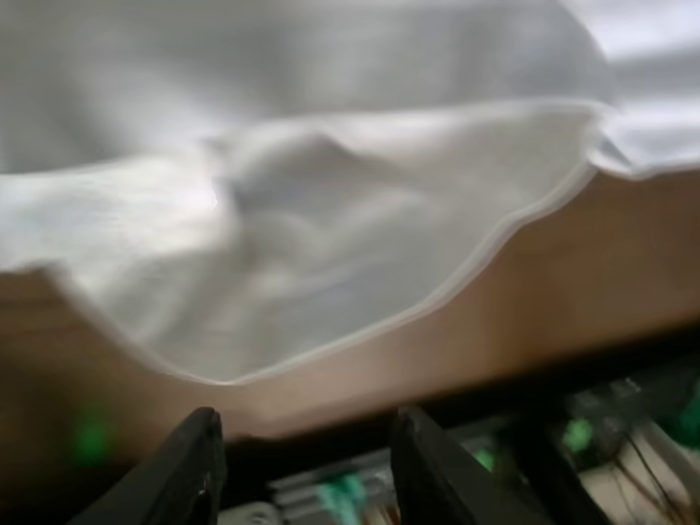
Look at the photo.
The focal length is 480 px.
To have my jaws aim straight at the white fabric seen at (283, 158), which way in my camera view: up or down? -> up
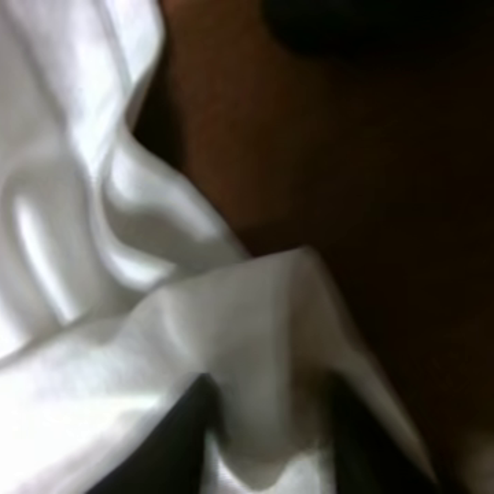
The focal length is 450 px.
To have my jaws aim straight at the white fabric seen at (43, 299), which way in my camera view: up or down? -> up
